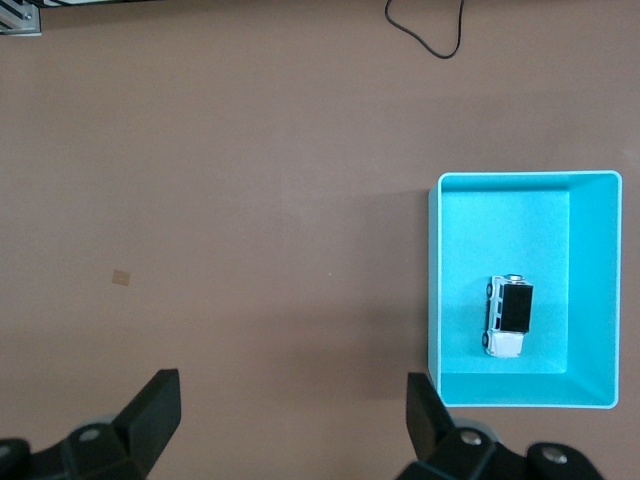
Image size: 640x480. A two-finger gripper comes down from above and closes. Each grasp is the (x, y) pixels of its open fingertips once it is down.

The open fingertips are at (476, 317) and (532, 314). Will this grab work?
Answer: Yes

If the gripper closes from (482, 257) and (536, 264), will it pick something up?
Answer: No

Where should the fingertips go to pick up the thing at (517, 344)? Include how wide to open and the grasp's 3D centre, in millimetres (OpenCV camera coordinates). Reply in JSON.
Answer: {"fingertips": [[478, 305], [531, 324]], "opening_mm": 87, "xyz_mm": [281, 113, 593]}

